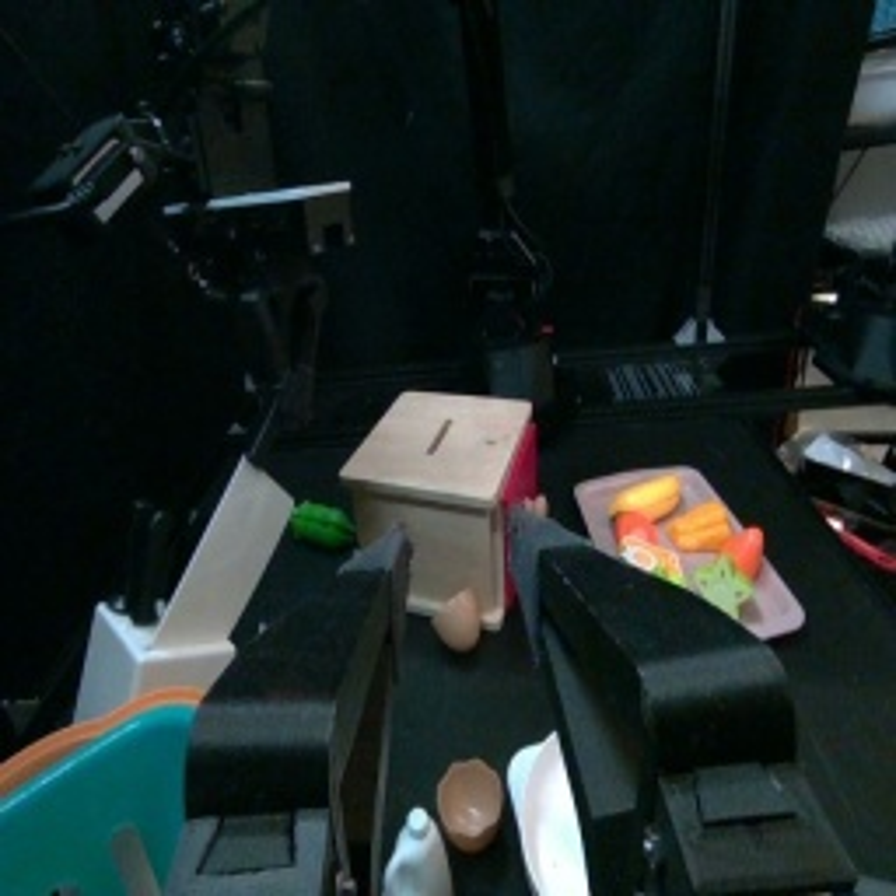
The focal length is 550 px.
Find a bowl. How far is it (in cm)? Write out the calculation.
Position in the image: (470, 792)
Edge pixels: (439, 806), (502, 806)
Span in pixels = 502 - 439 = 63 px
Actual span ~ 4.2 cm
Depth = focal length * actual span / span in pixels = 550 * 4.2 / 63 = 36.7 cm
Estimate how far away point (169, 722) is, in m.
0.312
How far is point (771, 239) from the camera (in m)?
0.817
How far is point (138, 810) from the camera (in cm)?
30.8
